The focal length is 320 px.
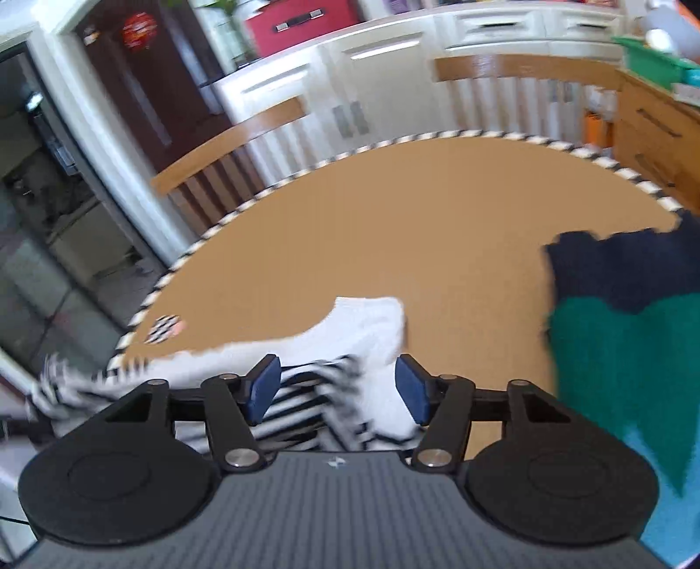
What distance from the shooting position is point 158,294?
56.3 cm

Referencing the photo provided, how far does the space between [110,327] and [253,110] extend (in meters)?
1.632

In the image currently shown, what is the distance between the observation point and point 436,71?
0.672m

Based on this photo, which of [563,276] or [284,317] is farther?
[284,317]

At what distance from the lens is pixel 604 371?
0.174 m

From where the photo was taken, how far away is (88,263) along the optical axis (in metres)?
2.720

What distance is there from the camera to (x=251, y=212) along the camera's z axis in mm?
647

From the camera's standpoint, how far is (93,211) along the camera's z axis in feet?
7.353

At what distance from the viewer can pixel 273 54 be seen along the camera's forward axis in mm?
1042

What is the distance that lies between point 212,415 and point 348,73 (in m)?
1.291

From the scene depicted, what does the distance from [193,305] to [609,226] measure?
24.79 inches

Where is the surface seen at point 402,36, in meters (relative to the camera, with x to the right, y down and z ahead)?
(0.223, -0.912, 0.915)

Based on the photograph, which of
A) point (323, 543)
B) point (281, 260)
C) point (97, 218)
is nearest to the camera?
point (323, 543)

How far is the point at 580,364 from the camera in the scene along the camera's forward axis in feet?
0.618

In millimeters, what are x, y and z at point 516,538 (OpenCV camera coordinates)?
(27, 38, 33)

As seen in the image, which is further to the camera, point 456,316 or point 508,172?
point 508,172

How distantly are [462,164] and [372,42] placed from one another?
0.827 metres

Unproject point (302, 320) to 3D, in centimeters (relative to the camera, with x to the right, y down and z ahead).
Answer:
(-4.7, 4.0, 39.2)

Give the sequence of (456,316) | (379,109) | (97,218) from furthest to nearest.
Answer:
1. (97,218)
2. (379,109)
3. (456,316)

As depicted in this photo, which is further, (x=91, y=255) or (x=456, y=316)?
(x=91, y=255)

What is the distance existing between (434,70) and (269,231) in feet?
1.941

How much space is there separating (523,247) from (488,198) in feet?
0.371

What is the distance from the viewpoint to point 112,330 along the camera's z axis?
5.780ft
